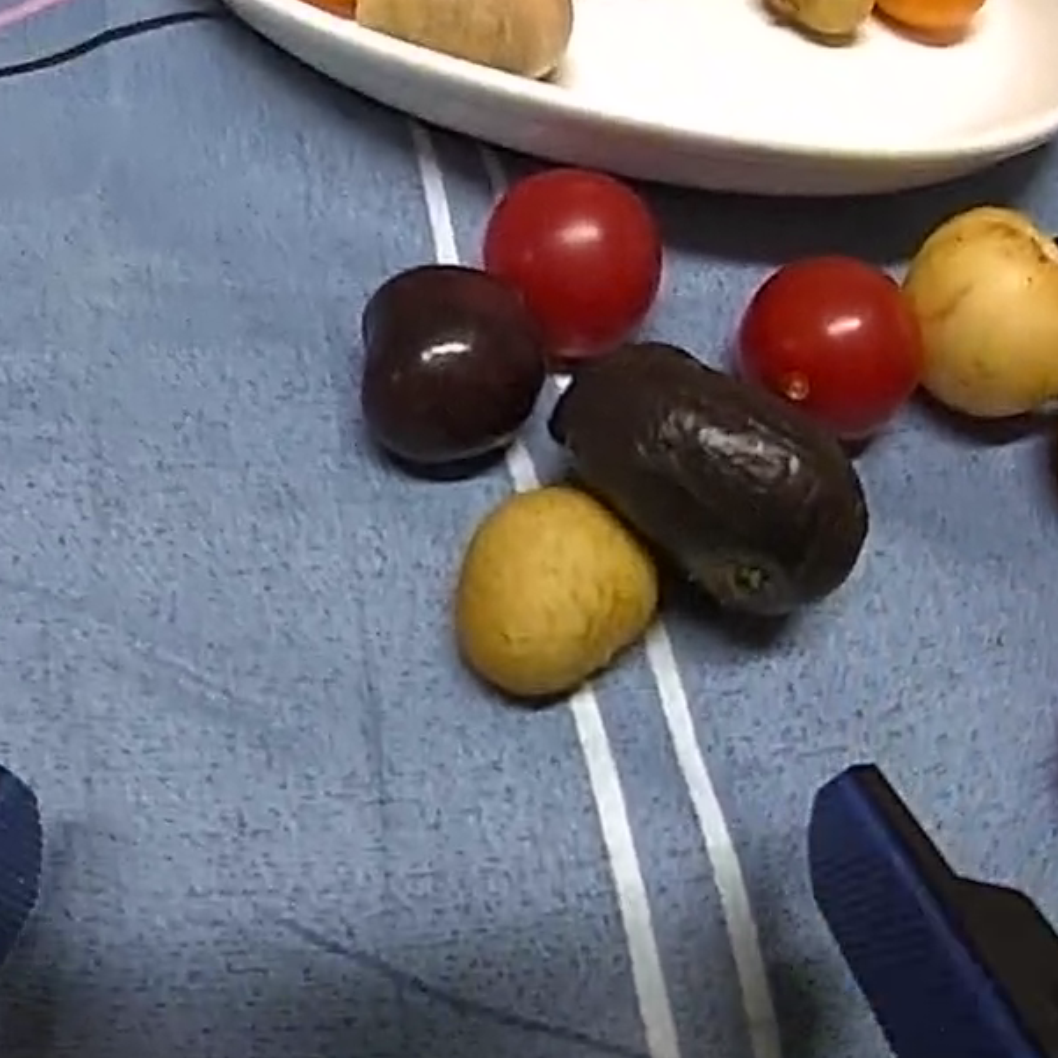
Question: Can I get the width of the dark fruit at pixel (x=454, y=368)? Use a full sentence.
Answer: Measured across, the dark fruit at pixel (x=454, y=368) comes to 0.027 m.

Question: I want to know how far the dark fruit at pixel (x=454, y=368) is from the camera. Use a full sentence.
Answer: As far as I can tell, the dark fruit at pixel (x=454, y=368) is 0.154 m from the camera.

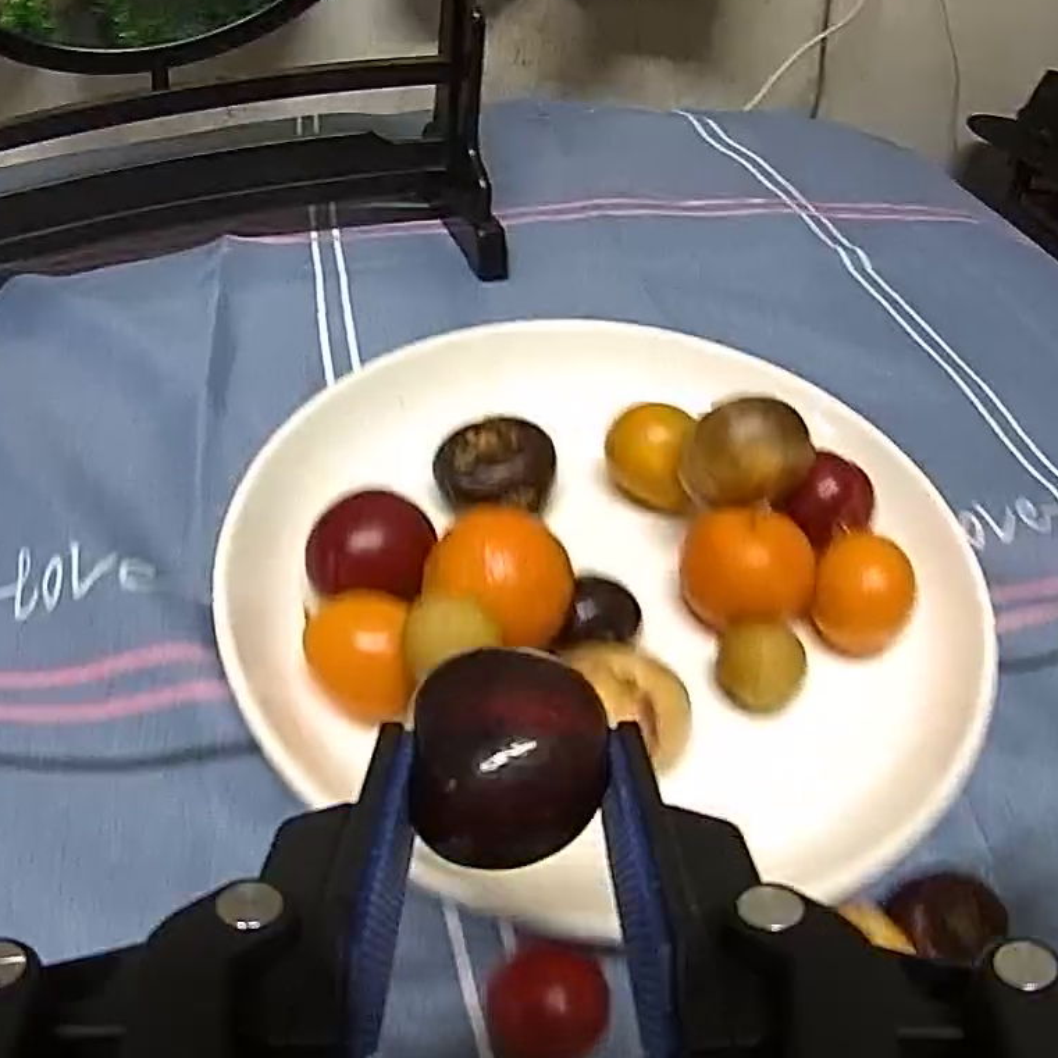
Question: Can I get the width of the dark plum at pixel (x=508, y=734)? Use a full sentence.
Answer: Measured across, the dark plum at pixel (x=508, y=734) comes to 0.026 m.

Question: I want to know how far the dark plum at pixel (x=508, y=734) is from the camera. Use a full sentence.
Answer: As far as I can tell, the dark plum at pixel (x=508, y=734) is 0.108 m from the camera.

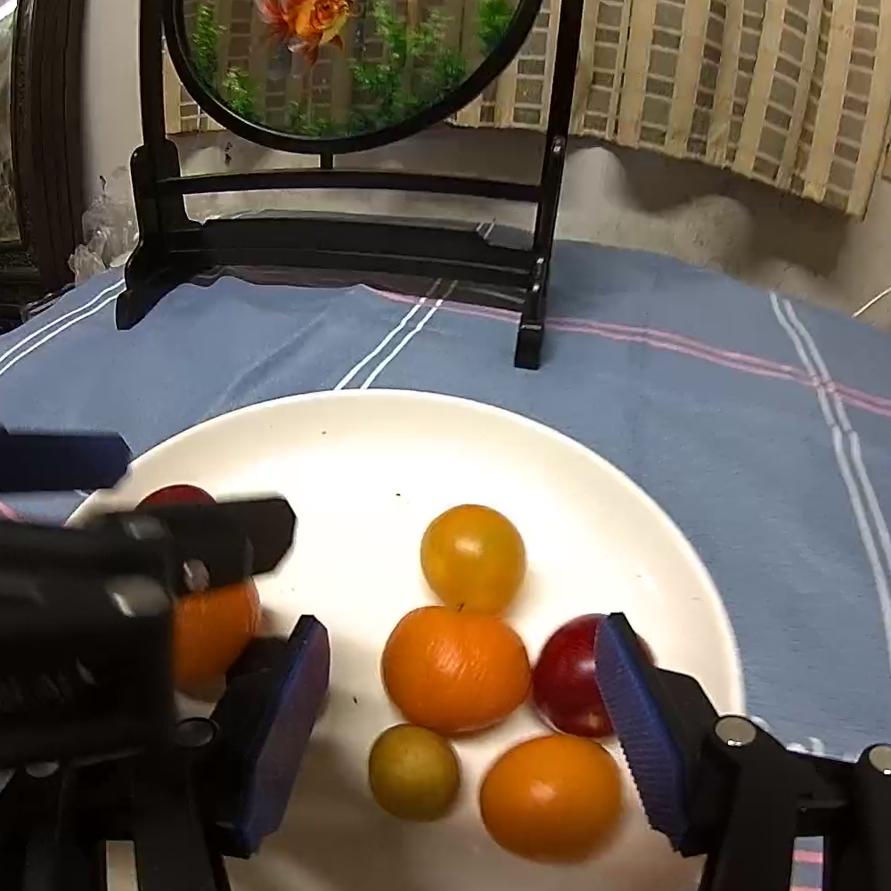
Question: Can I get the width of the mandarin at pixel (x=455, y=670)? Use a full sentence.
Answer: Measured across, the mandarin at pixel (x=455, y=670) comes to 0.043 m.

Question: I want to know how far the green-yellow fruit at pixel (x=416, y=779) is from the camera. Use a full sentence.
Answer: As far as I can tell, the green-yellow fruit at pixel (x=416, y=779) is 0.132 m from the camera.

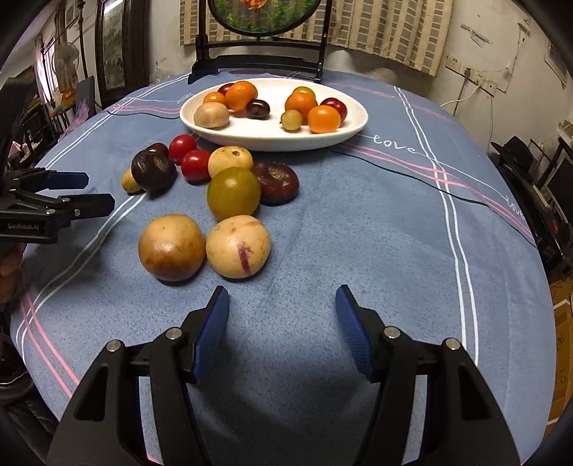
Question: Can I get the width of the tan round fruit at pixel (x=237, y=243)? Use a full sentence.
Answer: Measured across, the tan round fruit at pixel (x=237, y=243) comes to 0.039 m.

Question: I want to know how far the tan round fruit at pixel (x=237, y=243) is from the camera. Use a full sentence.
Answer: As far as I can tell, the tan round fruit at pixel (x=237, y=243) is 0.121 m from the camera.

